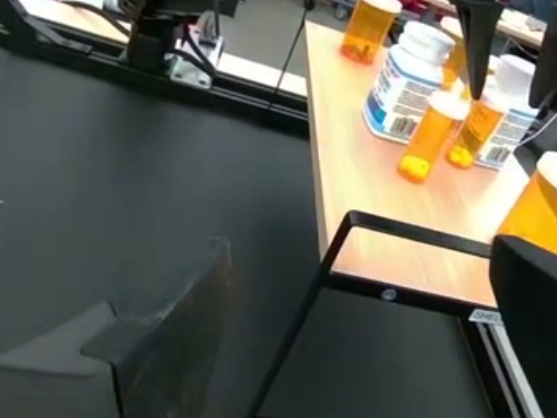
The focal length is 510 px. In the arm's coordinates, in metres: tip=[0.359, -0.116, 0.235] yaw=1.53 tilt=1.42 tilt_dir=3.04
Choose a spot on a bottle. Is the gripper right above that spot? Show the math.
Bottle: at (411, 76)
Where the gripper would land: below the picture
Offset right in the picture ≈ 0.078 m
Offset up in the picture ≈ 0.266 m
Picture right, in the arm's axes = (cos(yaw), sin(yaw)) = (cos(1.53), sin(1.53)) = (0.041, 0.999)
Picture up, in the arm's axes = (-sin(yaw), cos(yaw)) = (-0.999, 0.041)
Move = offset right × picture right + offset up × picture up = 0.078 × (0.041, 0.999) + 0.266 × (-0.999, 0.041) = (-0.263, 0.089) m
Target = tip + move = (0.359, -0.116) + (-0.263, 0.089) = (0.096, -0.027) m
Length of the move = √((-0.263)² + 0.089²) = 0.278 m
Lined up (within 0.02 m)? 0.278 ≥ 0.02, so no
